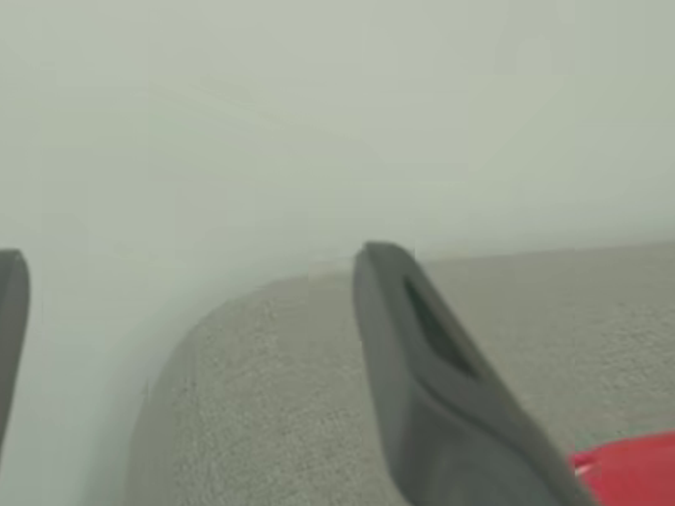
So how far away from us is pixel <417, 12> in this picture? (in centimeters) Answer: 43.6 centimeters
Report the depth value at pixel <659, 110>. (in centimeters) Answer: 50.7 centimeters
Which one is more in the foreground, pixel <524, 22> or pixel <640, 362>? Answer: pixel <640, 362>
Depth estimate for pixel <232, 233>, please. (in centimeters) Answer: 48.3 centimeters
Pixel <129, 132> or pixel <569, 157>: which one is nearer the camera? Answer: pixel <129, 132>
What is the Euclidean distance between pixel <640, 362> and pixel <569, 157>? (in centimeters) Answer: 16.8 centimeters
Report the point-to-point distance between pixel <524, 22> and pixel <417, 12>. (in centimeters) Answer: 5.8 centimeters
